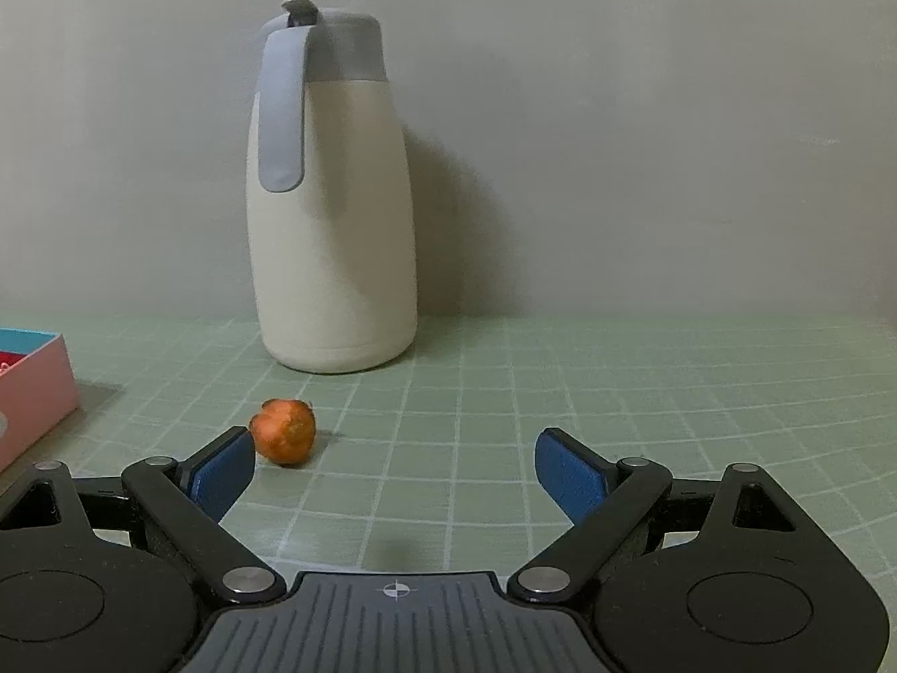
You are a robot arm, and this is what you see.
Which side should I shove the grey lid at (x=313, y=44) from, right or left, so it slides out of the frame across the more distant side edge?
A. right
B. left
B
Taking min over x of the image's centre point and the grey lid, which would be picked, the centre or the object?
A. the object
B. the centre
A
